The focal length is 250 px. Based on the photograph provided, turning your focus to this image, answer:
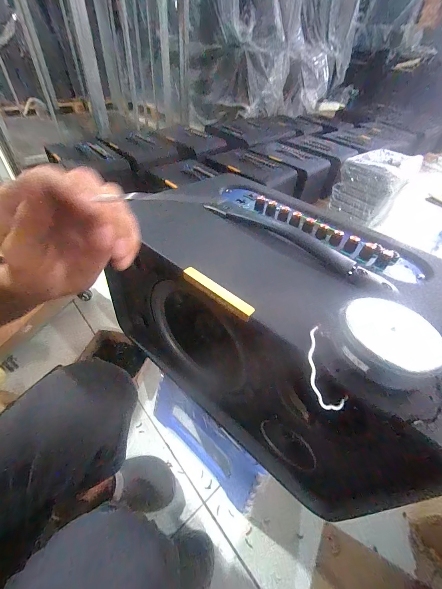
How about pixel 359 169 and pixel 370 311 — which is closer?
pixel 370 311

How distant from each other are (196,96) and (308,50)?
846 millimetres

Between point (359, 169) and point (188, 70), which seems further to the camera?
point (188, 70)

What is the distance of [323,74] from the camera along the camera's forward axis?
1947mm

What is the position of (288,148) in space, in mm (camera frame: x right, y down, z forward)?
(384, -827, 1445)

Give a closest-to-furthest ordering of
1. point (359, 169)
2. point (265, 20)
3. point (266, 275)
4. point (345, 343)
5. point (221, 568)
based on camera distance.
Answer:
1. point (345, 343)
2. point (266, 275)
3. point (221, 568)
4. point (359, 169)
5. point (265, 20)

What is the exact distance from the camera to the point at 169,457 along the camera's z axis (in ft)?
2.077

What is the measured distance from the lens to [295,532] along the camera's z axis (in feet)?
1.796

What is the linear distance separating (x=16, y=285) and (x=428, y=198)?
2321 millimetres

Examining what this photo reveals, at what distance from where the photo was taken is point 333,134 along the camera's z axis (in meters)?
1.816

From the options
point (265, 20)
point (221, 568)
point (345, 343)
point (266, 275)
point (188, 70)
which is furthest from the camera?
point (188, 70)

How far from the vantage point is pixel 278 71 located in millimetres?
1803

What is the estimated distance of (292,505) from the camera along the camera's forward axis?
57.5cm

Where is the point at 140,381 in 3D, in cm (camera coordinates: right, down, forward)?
(-23.0, 24.8, 72.9)

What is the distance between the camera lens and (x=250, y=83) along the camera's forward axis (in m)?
1.822

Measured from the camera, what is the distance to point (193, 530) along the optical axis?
0.532m

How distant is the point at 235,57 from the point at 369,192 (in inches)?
51.87

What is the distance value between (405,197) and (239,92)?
1418 millimetres

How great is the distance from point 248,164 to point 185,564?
58.15 inches

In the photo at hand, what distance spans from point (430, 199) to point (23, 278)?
2308 millimetres

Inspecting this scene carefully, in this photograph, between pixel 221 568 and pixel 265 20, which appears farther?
pixel 265 20

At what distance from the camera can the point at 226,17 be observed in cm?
157.2

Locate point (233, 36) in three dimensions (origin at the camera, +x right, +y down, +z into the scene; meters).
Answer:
(0.082, -1.618, 1.599)
